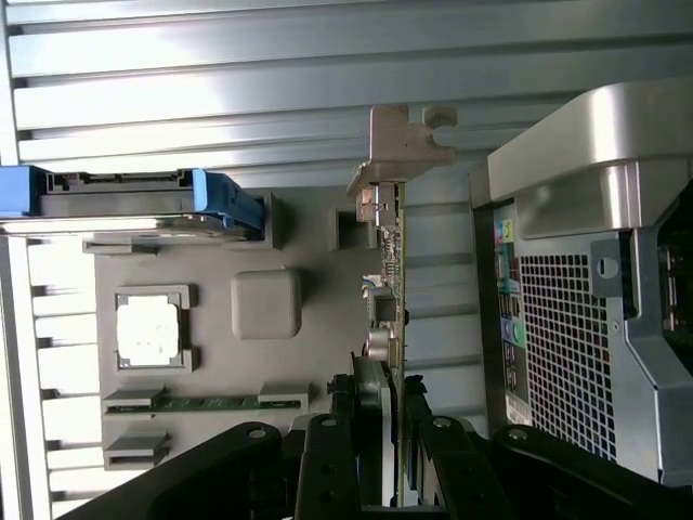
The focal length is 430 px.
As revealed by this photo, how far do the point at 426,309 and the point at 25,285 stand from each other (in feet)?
1.019

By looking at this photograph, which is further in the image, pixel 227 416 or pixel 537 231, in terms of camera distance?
pixel 227 416

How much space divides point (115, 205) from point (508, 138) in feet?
0.923

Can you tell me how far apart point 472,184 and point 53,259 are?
323 millimetres

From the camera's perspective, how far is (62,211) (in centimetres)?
17.2

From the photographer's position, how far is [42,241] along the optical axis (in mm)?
327

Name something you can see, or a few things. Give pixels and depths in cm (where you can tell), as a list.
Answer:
- silver perforated computer case (564,347): 22.6 cm
- gpu (396,283)

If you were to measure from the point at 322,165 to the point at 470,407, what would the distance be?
22.0cm

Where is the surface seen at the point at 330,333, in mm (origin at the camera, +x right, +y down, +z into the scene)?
(-11, 51, 324)

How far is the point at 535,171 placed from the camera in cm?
21.3

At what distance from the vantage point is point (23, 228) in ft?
0.581

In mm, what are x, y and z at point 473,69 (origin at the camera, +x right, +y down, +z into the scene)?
(100, -152, 328)

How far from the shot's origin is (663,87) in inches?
6.28

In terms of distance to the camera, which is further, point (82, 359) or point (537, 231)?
point (82, 359)

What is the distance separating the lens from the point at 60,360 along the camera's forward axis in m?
0.329

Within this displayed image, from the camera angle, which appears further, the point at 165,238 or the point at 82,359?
the point at 82,359

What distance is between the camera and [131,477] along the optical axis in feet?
1.086

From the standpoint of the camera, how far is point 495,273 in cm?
31.1
